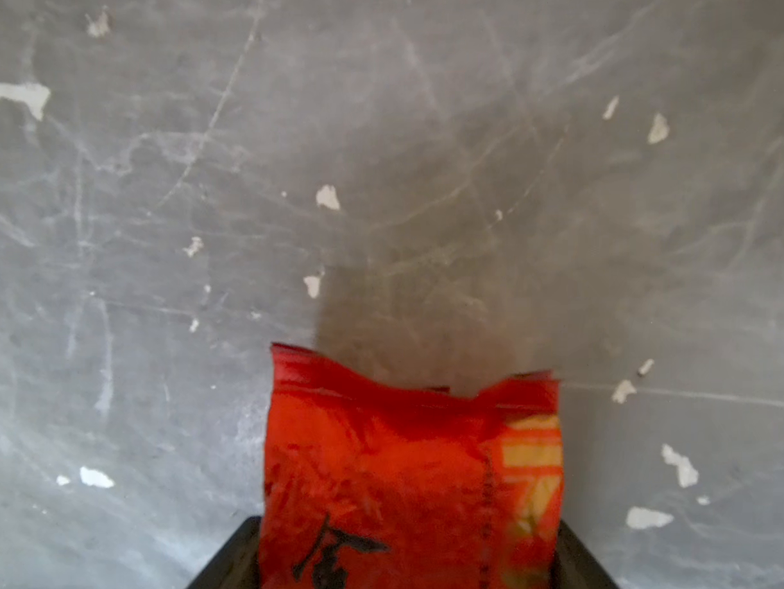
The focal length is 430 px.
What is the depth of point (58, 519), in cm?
11.7
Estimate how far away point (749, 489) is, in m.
0.10
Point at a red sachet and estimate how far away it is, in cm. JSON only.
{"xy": [414, 482], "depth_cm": 7.5}
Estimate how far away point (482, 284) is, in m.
0.09
